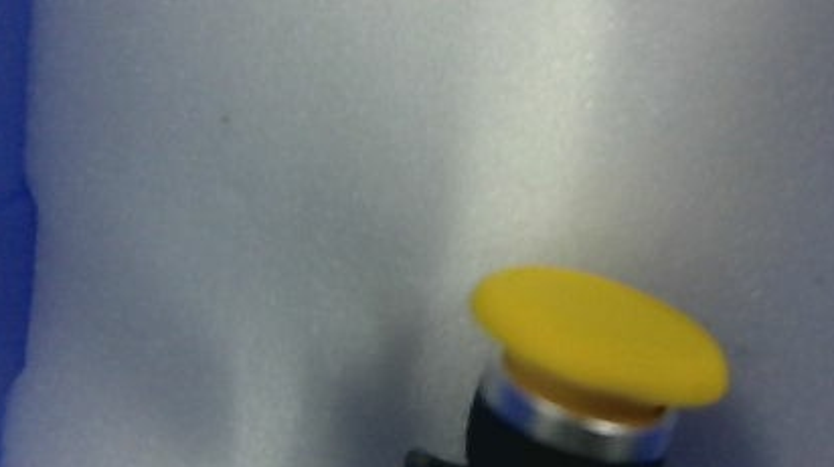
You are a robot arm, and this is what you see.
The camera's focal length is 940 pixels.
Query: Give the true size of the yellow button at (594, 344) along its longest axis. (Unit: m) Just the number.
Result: 0.041
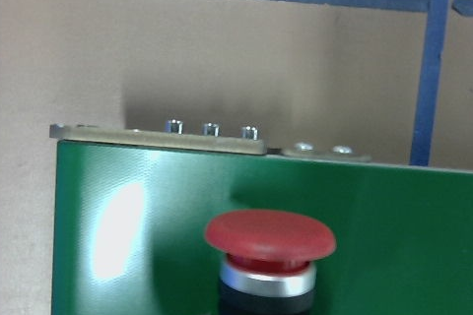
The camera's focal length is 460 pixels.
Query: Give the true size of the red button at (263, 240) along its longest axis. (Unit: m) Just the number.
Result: 0.039
